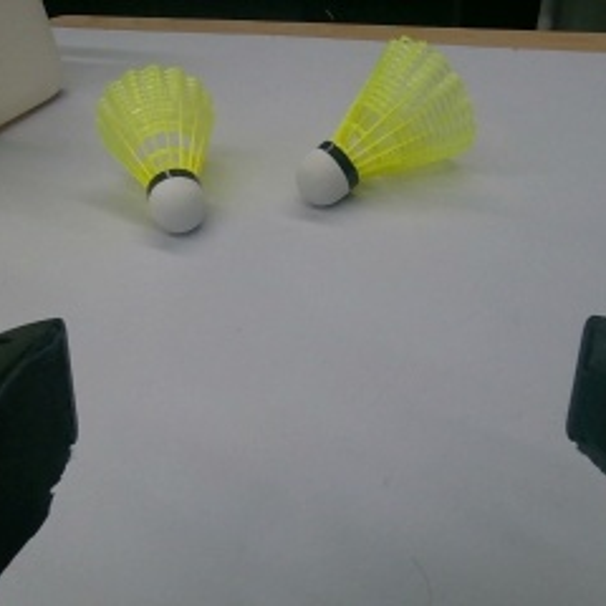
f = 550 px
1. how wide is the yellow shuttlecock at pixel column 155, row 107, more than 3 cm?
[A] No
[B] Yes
[B] Yes
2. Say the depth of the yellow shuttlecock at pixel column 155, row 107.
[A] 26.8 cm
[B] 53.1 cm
[A] 26.8 cm
